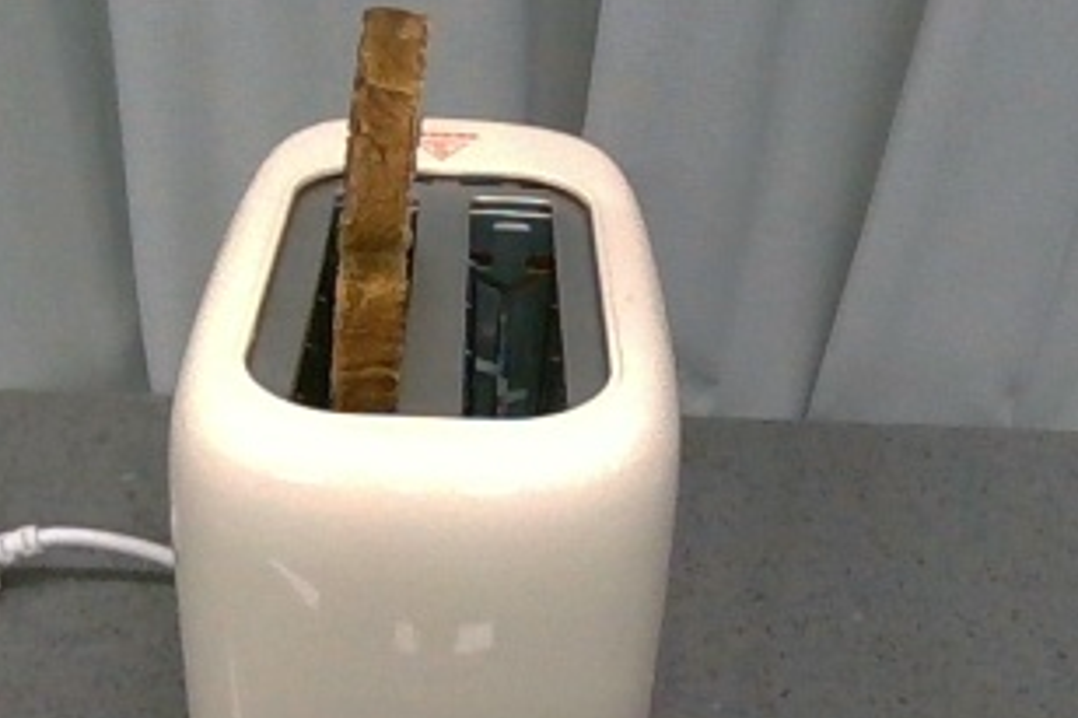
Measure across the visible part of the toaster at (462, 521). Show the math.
True size ≈ 12.0 cm
Edge pixels: (173, 521), (670, 521)
Size in the image = 670 - 173 = 497 px
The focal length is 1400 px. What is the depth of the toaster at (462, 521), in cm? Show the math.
Depth = focal length · true size / size in the image = 1400 · 12.0 / 497 = 33.8 cm
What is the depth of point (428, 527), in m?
0.32
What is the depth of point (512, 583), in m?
0.33
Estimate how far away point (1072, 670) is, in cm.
52.2
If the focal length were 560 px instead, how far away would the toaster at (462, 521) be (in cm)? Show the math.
Depth = focal length · true size / size in the image = 560 · 12.0 / 497 = 13.5 cm
